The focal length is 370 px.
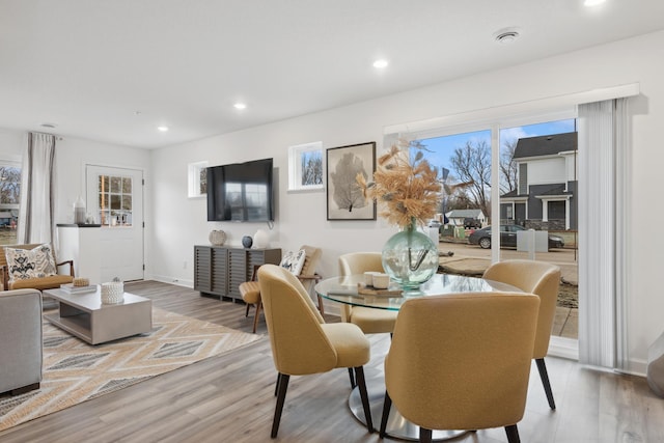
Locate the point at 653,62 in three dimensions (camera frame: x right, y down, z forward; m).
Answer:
(2.32, -1.15, 2.70)

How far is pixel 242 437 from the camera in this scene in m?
1.96

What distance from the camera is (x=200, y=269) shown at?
18.3 feet

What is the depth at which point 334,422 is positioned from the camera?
2.11 metres

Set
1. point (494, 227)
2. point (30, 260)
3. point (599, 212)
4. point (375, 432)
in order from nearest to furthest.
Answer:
point (375, 432)
point (599, 212)
point (494, 227)
point (30, 260)

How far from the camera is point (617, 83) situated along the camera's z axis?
9.23ft

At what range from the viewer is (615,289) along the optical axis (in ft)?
9.20

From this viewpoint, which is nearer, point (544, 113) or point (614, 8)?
point (614, 8)

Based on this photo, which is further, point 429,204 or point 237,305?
point 237,305

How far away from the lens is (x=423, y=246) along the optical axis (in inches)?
87.7

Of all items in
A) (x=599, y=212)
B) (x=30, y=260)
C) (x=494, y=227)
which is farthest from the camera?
(x=30, y=260)

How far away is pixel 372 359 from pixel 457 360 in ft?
6.00

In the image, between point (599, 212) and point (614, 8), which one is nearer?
point (614, 8)

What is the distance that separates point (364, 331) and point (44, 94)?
163 inches

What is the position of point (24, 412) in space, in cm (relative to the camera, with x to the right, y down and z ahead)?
(-183, 113, 221)

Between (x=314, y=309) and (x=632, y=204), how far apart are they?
2.49 metres

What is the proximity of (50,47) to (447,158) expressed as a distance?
353 cm

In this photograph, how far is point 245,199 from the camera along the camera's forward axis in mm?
5316

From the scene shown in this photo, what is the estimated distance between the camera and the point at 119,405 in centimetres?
233

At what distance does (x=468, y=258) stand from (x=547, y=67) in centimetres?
180

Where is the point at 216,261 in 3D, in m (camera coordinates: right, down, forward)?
(-1.67, 0.58, 5.37)

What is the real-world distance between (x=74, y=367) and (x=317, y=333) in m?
2.25

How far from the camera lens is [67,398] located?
2.39 m
